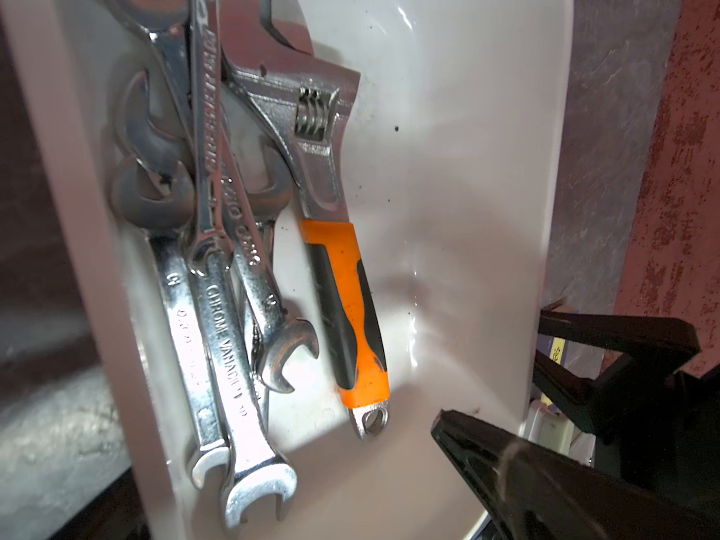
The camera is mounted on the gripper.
Only counting the approach direction, the long silver steel wrench seen at column 262, row 473 is forward of the fingertip plane by 2.9 centimetres.
Projected onto the approach axis, the distance from the fingertips to the adjustable wrench seen at column 296, row 92 comes to 7.5 centimetres.
Seen from the wrist camera, the long silver steel wrench seen at column 262, row 473 is offset from the fingertips by 3.1 centimetres left.
The gripper is lined up with the adjustable wrench seen at column 296, row 92 once it moves 1.5 centimetres left and 8.4 centimetres up.
The gripper, to aim squarely at the long silver steel wrench seen at column 262, row 473, must move in the image down.
